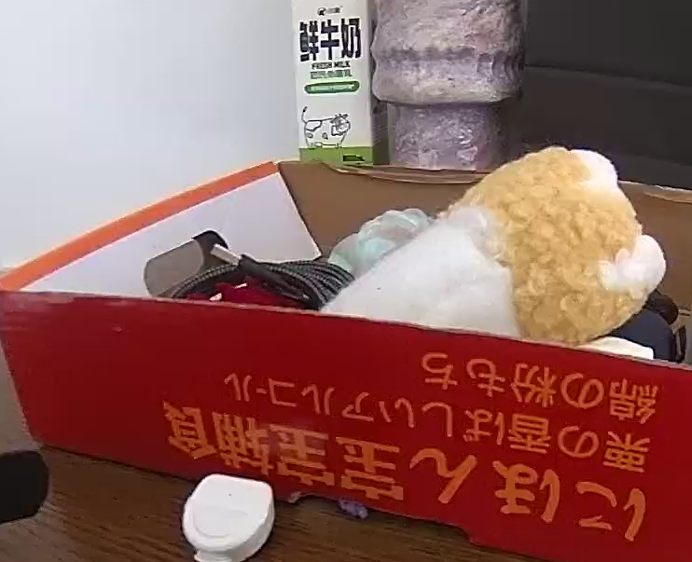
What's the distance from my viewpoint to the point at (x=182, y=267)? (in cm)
About 34.2 centimetres
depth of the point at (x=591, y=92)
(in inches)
About 19.8 inches
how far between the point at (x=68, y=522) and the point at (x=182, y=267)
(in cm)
About 15.2 centimetres
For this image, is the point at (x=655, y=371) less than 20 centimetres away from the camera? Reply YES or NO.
YES
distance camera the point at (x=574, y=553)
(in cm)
About 17.5 centimetres
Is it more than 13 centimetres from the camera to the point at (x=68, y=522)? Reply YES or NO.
YES
